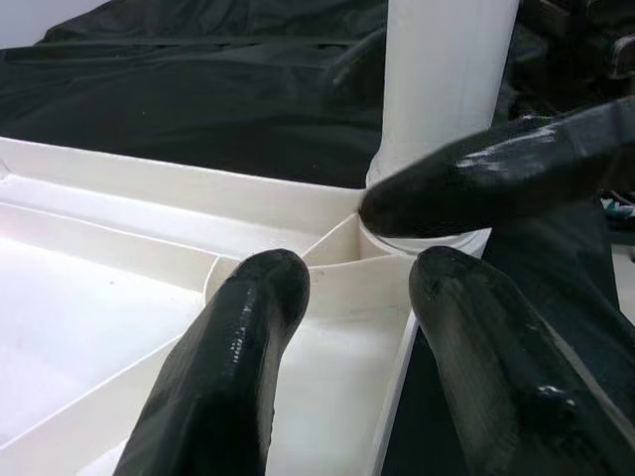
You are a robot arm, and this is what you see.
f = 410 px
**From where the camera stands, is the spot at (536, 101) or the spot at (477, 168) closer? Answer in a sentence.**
It's the spot at (477, 168).

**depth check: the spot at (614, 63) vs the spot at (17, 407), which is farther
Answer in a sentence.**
The more distant is the spot at (17, 407).

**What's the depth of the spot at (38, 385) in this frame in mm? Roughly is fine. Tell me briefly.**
Looks like 180 mm.

